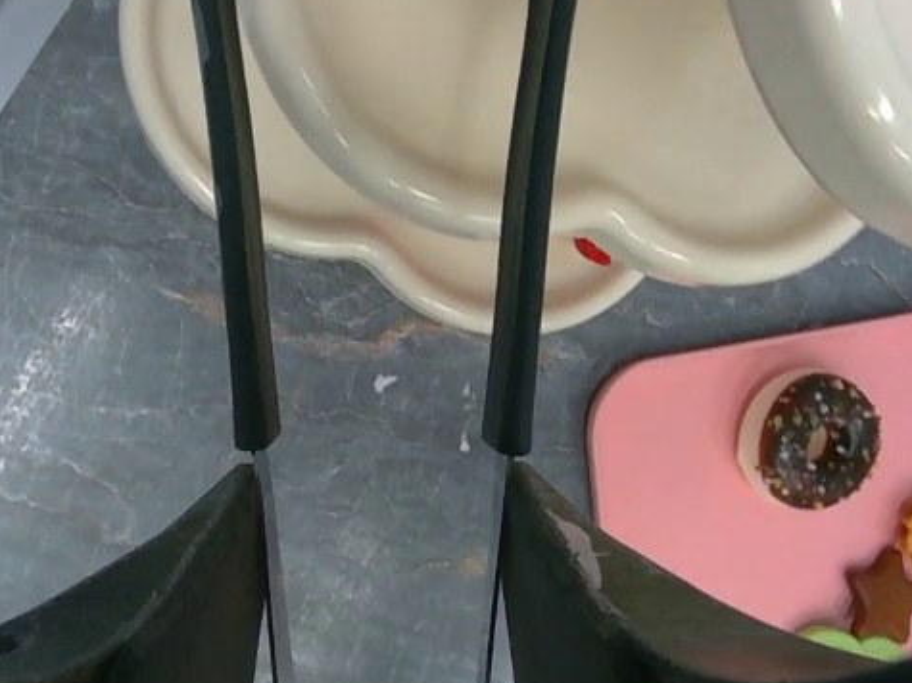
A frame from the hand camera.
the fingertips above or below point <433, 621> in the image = above
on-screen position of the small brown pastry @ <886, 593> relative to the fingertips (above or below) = below
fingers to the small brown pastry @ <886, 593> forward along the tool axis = 10.4 centimeters
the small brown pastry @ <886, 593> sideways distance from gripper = 26.1 centimeters to the right
